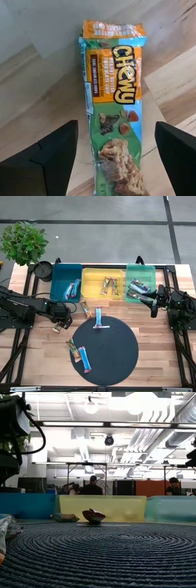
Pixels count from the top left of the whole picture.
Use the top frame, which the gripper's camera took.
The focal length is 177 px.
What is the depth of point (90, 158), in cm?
12.8
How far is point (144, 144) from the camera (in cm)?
13.1
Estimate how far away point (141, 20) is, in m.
0.110
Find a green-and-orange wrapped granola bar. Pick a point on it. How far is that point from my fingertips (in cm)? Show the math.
Where the fingertips would meet: at (120, 130), depth ≈ 11.0 cm
Green-and-orange wrapped granola bar: at (116, 109), depth ≈ 10.3 cm
Ahead = object depth - fingertip depth = 10.3 - 11.0 = -0.7 cm
Right of the fingertips ≈ -0.3 cm
Down from the fingertips ≈ -1.3 cm
Distance = √(ahead² + right² + down²) = √((-0.7)² + (-0.3)² + (-1.3)²) = 1.5 cm
